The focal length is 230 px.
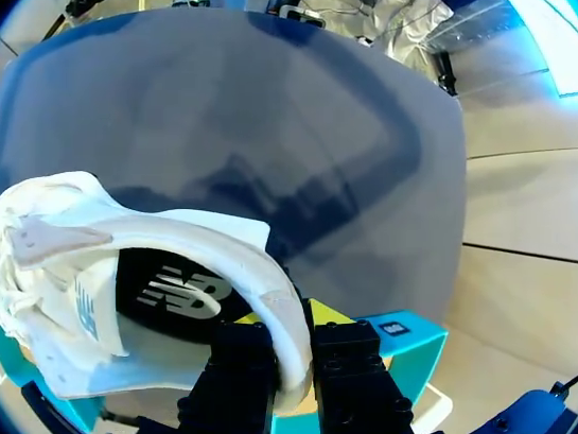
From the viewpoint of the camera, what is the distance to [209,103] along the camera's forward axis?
331mm

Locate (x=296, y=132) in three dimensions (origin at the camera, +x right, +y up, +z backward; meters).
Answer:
(0.012, 0.149, -0.376)

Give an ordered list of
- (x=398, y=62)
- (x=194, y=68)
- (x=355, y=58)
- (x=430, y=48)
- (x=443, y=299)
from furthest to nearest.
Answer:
1. (x=430, y=48)
2. (x=443, y=299)
3. (x=398, y=62)
4. (x=355, y=58)
5. (x=194, y=68)

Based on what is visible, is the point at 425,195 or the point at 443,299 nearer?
the point at 425,195

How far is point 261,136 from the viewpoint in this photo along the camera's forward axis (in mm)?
360

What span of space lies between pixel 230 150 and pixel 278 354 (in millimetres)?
329

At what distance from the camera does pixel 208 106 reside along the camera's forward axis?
331 millimetres

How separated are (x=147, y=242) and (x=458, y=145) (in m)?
0.762

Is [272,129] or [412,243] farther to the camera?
[412,243]

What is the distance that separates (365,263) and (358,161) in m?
0.204

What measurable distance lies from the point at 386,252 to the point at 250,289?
42.7 cm

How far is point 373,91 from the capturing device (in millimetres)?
420

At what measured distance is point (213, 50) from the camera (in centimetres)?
32.2

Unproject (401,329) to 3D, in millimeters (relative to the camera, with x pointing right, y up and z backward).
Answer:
(225, -229, -372)

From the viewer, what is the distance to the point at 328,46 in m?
0.385

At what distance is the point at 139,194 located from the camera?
30.8 centimetres

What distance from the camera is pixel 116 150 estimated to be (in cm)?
28.9
